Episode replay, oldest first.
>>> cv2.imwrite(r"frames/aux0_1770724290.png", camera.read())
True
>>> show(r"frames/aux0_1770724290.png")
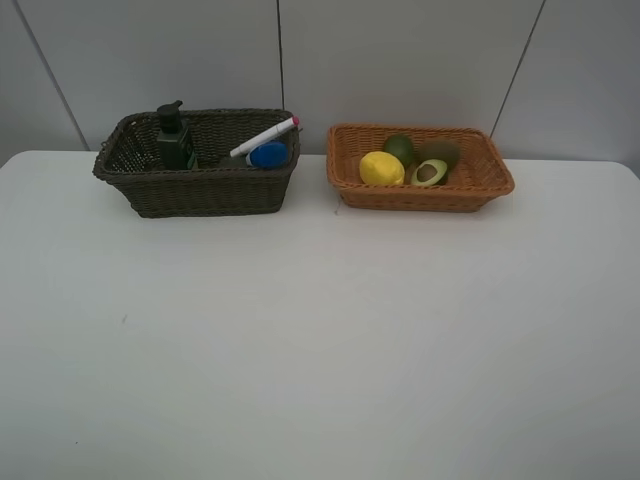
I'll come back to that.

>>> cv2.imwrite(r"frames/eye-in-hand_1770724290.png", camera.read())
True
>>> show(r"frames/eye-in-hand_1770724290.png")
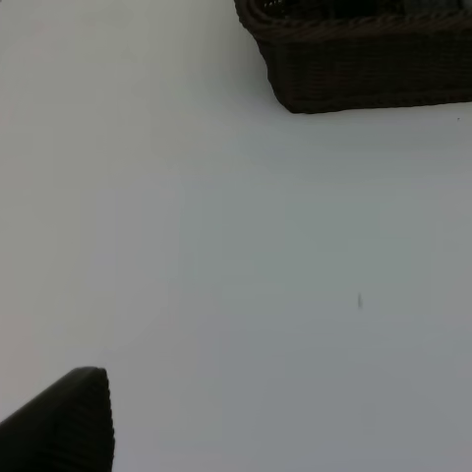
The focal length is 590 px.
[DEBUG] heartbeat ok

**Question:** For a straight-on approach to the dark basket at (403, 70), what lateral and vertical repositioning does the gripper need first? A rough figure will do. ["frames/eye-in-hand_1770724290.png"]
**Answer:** right: 90 millimeters / up: 12 millimeters

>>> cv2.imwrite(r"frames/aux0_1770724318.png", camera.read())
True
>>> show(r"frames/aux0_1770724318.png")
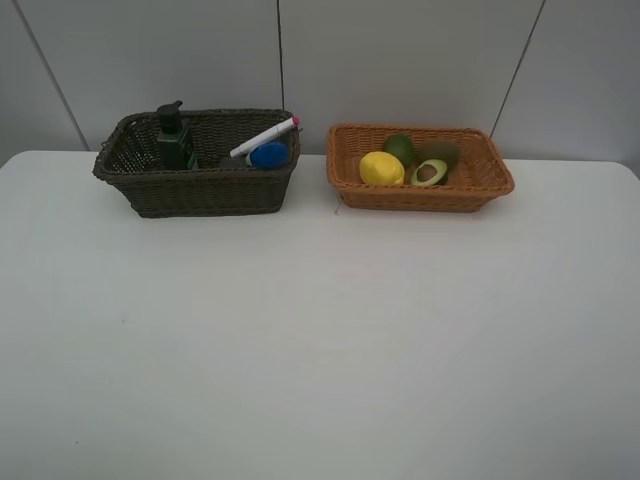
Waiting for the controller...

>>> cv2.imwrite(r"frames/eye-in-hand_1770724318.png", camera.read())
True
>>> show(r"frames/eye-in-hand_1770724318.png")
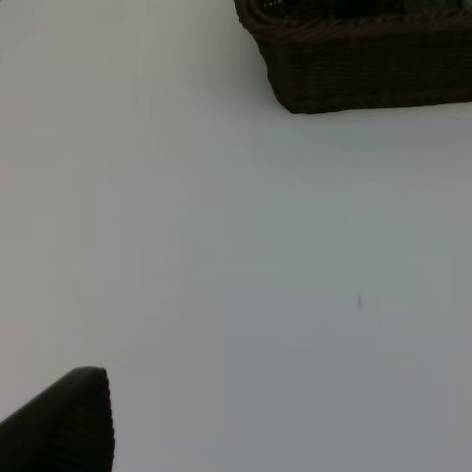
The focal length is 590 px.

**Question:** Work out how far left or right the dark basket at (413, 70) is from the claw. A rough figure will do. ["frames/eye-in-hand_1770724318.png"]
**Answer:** right: 98 millimeters

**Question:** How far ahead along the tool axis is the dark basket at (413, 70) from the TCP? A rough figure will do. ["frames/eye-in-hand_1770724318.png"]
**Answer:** 395 millimeters

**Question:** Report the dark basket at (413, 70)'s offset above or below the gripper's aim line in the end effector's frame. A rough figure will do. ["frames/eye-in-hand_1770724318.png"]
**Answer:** up: 12 millimeters

